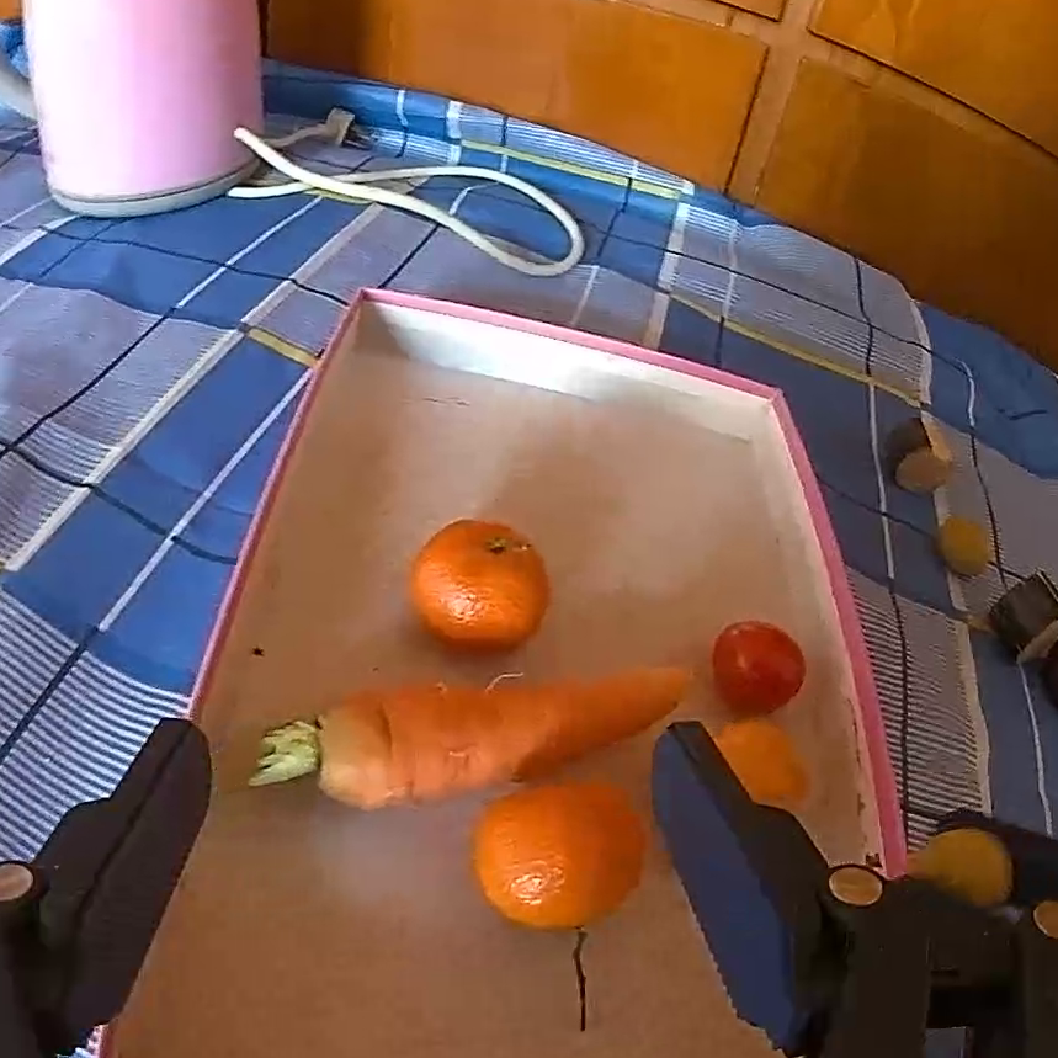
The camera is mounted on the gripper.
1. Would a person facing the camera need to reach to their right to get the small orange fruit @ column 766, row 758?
no
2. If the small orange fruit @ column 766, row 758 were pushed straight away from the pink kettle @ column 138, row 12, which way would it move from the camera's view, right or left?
right
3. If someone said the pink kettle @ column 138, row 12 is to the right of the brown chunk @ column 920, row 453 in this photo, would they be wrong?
yes
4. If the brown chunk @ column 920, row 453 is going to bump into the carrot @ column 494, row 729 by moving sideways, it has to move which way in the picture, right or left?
left
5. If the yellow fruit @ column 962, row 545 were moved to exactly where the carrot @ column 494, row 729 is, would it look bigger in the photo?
yes
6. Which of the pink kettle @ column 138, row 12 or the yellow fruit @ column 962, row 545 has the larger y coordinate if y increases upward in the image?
the pink kettle
